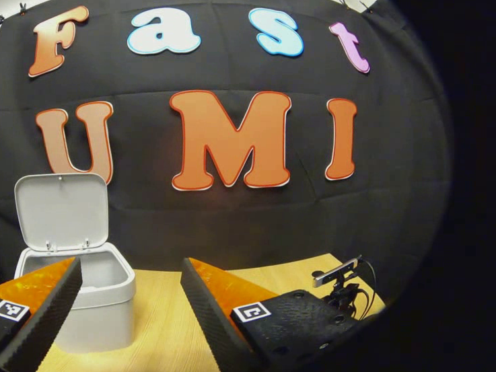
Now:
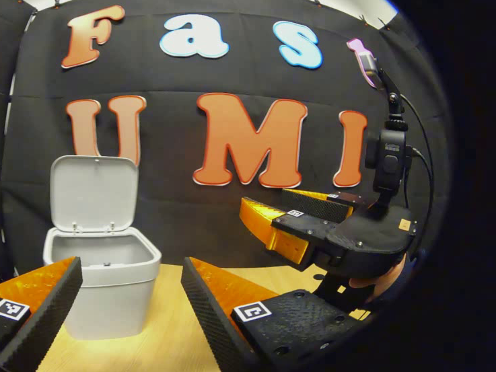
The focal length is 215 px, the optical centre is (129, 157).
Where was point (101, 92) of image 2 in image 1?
[69, 100]
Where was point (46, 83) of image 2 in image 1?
[15, 94]
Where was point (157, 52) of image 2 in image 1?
[125, 52]
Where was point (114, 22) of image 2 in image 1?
[78, 24]
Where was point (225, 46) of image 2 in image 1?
[197, 39]
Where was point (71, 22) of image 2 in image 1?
[36, 28]
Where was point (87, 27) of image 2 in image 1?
[52, 31]
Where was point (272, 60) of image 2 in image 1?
[249, 50]
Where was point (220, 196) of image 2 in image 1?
[203, 201]
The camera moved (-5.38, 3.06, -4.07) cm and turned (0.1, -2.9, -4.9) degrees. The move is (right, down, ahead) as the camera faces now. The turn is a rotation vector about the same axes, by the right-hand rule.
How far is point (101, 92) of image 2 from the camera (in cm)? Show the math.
In image 1: (69, 100)
Lens distortion: too large to triangulate
Depth by eye ≈ 78.4 cm
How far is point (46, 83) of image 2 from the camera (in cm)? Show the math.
In image 1: (15, 94)
Lens distortion: too large to triangulate
Depth by eye ≈ 85.4 cm
